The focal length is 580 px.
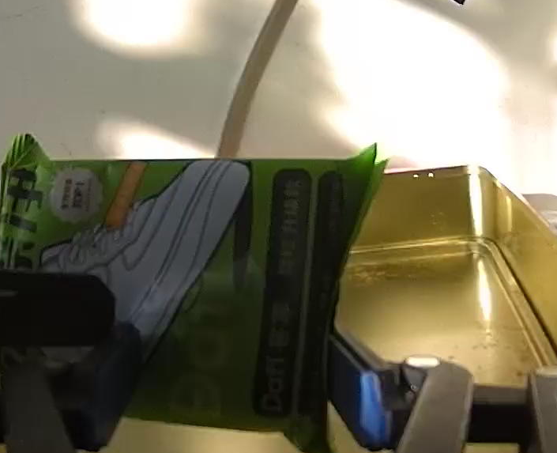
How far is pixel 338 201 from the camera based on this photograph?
0.466 ft

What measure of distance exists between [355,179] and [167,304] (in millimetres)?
55

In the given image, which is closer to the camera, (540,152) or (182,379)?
(182,379)

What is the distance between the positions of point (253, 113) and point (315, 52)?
69mm

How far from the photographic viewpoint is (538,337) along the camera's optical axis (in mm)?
288

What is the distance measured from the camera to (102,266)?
148mm

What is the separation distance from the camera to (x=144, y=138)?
466 mm

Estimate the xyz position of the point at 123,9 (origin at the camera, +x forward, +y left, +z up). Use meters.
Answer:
(0.430, 0.120, 0.170)

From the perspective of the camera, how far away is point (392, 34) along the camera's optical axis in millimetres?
435

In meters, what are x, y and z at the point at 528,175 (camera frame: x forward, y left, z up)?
(0.470, -0.214, 0.041)

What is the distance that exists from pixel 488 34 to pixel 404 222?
0.167 m

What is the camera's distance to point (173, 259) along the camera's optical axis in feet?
0.478

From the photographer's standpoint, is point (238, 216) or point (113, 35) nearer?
point (238, 216)

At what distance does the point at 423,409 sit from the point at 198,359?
6.9 cm

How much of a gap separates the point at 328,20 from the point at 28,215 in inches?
13.24

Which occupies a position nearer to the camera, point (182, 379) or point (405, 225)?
point (182, 379)

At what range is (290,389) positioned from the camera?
5.27 inches

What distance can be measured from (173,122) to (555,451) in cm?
42.7

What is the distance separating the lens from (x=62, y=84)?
45.1 cm

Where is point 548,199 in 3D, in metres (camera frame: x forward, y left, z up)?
(0.477, -0.237, 0.021)

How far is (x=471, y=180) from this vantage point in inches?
16.05
